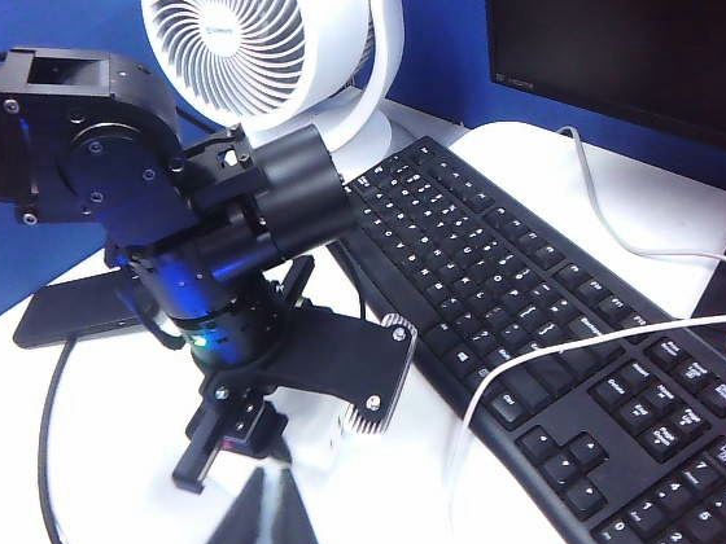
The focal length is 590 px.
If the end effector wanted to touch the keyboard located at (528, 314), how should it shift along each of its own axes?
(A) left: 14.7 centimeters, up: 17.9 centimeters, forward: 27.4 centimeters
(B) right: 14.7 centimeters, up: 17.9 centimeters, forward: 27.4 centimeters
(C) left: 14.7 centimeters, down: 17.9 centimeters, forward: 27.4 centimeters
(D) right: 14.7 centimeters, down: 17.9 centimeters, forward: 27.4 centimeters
D
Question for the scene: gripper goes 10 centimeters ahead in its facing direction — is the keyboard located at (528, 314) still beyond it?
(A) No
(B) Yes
B
